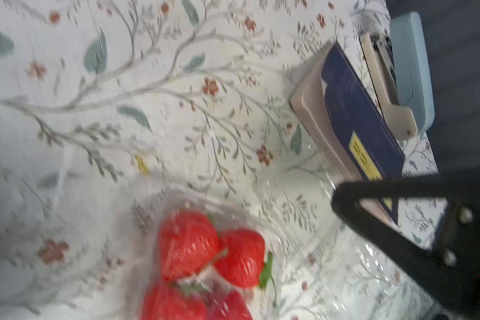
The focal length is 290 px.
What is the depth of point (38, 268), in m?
0.157
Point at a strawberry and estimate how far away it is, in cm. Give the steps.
Pixel: (188, 238)
Endpoints: (157, 248), (218, 238)
Size in the image = sqrt((218 - 157)**2 + (248 - 238)**2) = 62 px
Actual size ~ 3.8 cm
Distance from the camera = focal length * actual size / size in the image = 290 * 3.8 / 62 = 17.8 cm
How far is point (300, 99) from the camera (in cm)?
28.5
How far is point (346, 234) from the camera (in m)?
0.310
